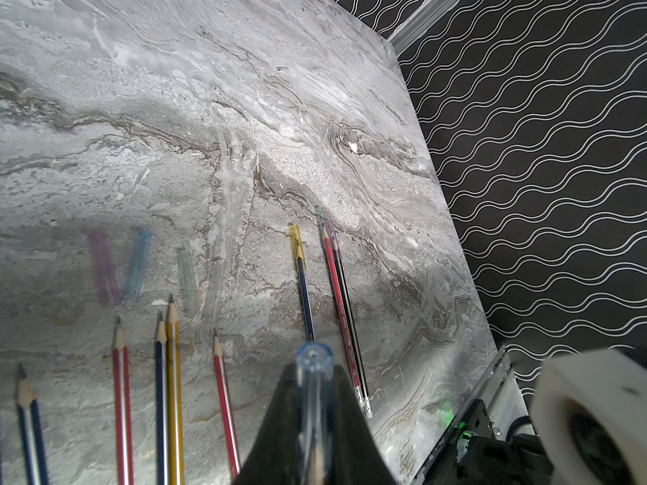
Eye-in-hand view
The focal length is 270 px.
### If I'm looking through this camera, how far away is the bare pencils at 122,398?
16.3 cm.

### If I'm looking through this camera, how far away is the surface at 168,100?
22.8 cm.

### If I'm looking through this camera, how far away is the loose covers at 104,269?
17.0 cm.

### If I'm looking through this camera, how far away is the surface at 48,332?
14.9 cm.

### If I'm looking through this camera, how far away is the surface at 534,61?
50.2 cm.

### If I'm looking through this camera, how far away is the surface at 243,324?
22.5 cm.

